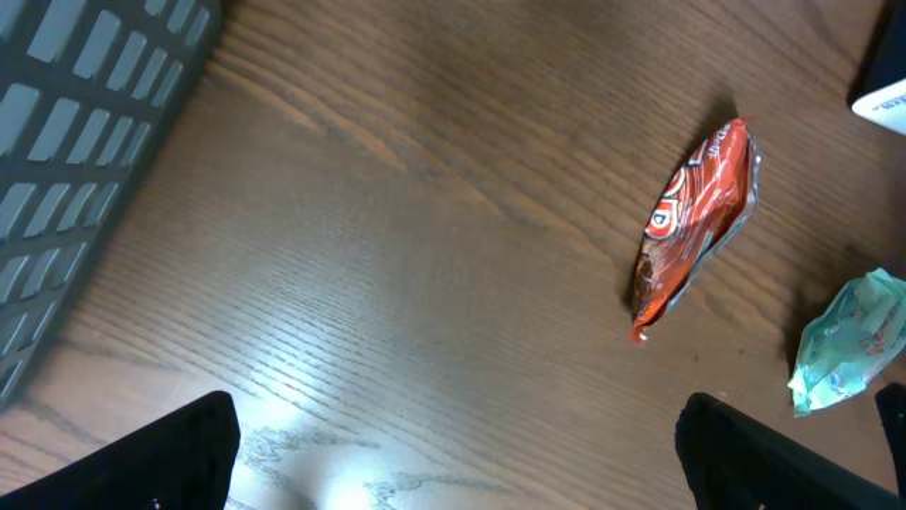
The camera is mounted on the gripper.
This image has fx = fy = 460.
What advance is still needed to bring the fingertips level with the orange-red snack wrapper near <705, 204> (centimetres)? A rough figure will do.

23

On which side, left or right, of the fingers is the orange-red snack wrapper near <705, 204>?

right

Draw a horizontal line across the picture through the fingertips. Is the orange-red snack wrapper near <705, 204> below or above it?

above

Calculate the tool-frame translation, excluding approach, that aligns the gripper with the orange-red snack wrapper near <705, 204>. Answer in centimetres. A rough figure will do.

17 right / 3 down

